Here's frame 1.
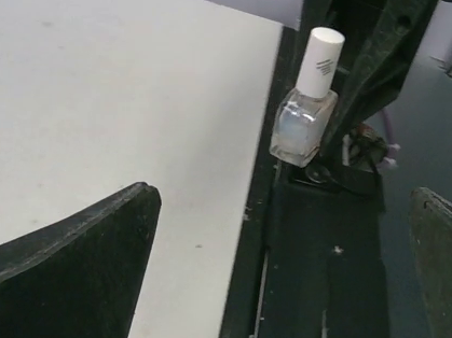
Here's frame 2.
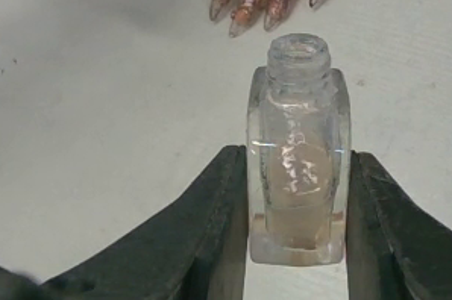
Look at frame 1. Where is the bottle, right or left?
right
